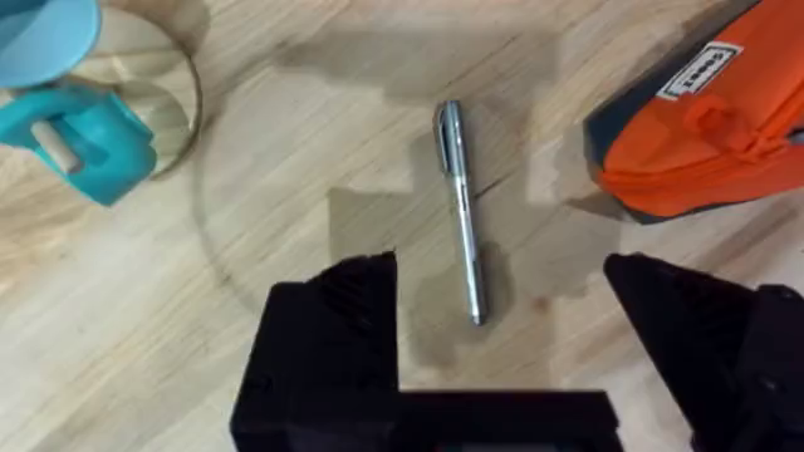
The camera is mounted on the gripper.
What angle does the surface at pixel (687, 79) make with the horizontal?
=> ~79°
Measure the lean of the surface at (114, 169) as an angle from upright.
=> ~28°
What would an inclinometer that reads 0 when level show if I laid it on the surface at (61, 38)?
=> ~11°
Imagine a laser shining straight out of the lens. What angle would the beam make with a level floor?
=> ~80°
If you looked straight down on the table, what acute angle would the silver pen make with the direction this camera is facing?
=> ~6°
